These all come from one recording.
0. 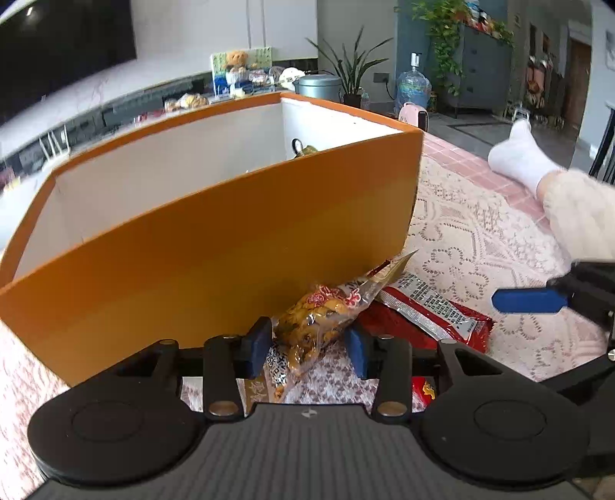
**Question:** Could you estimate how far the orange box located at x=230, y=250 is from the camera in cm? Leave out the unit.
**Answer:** 13.9

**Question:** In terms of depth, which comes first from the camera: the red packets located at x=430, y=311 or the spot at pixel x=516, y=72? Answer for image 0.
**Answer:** red packets located at x=430, y=311

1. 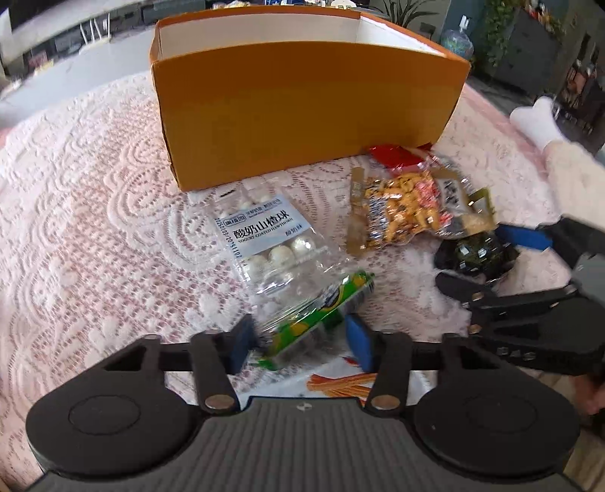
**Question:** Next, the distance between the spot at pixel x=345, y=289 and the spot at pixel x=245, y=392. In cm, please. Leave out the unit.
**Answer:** 7.9

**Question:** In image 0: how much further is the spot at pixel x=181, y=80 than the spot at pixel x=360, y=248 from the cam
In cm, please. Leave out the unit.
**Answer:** 112.2

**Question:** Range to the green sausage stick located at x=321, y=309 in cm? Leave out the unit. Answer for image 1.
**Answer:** 14.5

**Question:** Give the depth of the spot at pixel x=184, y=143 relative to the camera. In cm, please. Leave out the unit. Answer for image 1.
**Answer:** 17.0

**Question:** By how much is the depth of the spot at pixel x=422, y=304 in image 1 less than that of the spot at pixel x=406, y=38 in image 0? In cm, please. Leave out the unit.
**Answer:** 154.3

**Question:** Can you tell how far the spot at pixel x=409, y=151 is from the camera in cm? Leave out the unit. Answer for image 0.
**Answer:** 17.9

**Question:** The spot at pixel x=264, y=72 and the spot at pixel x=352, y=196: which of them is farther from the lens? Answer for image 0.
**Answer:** spot at pixel x=264, y=72

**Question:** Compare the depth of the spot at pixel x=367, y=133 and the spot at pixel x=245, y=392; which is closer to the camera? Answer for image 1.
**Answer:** spot at pixel x=245, y=392

